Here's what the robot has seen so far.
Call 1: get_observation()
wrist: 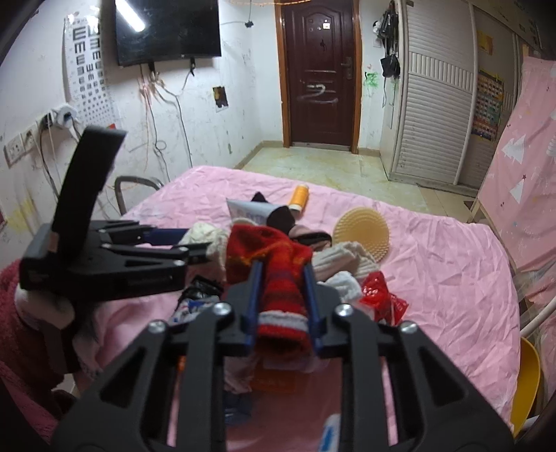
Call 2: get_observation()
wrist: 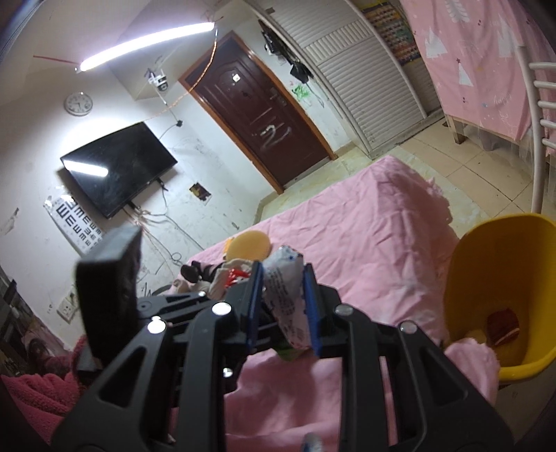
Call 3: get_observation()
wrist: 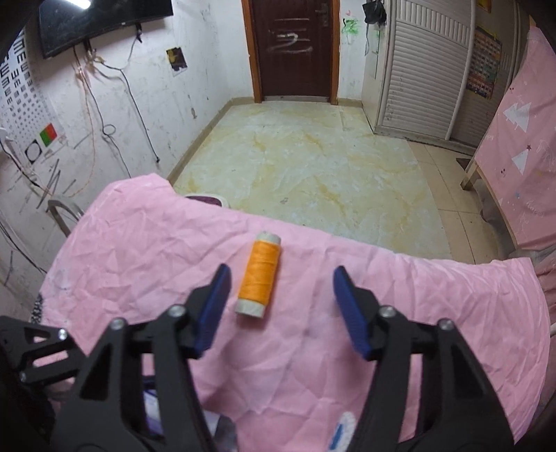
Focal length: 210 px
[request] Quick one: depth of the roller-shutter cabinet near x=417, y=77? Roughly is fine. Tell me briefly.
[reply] About 112 centimeters from the camera.
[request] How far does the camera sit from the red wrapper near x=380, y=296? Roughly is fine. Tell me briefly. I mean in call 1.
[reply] Approximately 13 centimeters.
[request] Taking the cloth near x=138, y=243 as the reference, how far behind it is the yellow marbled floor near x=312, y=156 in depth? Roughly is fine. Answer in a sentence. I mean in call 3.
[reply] It's 128 centimeters farther away.
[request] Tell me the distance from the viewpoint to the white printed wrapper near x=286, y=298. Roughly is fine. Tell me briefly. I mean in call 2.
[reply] Close to 11 centimeters.
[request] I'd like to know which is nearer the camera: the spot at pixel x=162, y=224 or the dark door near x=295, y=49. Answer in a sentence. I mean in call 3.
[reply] I'd say the spot at pixel x=162, y=224.
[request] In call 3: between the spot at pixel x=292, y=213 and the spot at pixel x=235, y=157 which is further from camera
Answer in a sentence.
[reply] The spot at pixel x=235, y=157 is deeper.
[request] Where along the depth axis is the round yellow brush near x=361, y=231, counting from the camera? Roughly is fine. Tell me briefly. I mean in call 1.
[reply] Roughly 21 centimeters from the viewpoint.
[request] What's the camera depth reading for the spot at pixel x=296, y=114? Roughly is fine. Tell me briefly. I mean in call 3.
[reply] 187 centimeters, roughly.
